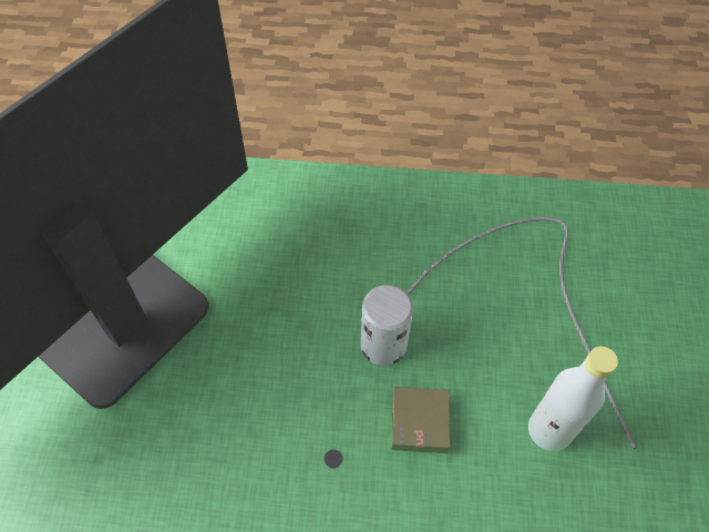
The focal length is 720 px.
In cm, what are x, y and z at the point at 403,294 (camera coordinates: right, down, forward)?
(6.4, 3.7, 94.3)

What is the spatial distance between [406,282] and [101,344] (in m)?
0.453

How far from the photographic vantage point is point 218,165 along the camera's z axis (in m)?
1.015

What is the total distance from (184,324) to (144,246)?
0.436 feet

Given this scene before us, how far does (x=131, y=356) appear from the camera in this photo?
3.326 feet

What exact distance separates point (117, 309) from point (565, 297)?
0.641 metres

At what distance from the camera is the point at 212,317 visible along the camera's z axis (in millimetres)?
1058

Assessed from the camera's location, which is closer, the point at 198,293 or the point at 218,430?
the point at 218,430

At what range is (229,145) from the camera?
1.010 meters

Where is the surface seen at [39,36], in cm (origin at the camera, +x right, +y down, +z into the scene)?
(-109.5, -79.9, 249.2)

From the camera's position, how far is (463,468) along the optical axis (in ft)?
3.113

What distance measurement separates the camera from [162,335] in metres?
1.031

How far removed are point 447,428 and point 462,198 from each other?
1.302 feet

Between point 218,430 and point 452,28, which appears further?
point 452,28

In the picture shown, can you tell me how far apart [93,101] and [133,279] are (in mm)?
381

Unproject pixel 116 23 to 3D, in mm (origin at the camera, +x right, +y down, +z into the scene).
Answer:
(-836, -852, 2528)

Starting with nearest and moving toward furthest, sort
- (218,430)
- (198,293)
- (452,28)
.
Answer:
(218,430)
(198,293)
(452,28)

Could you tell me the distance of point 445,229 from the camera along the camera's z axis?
1.144 m

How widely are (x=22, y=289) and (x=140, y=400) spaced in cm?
24.3

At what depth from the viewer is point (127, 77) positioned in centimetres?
77.6

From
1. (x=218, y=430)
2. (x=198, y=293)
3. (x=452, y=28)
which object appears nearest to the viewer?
(x=218, y=430)

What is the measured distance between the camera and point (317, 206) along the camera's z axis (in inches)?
45.85
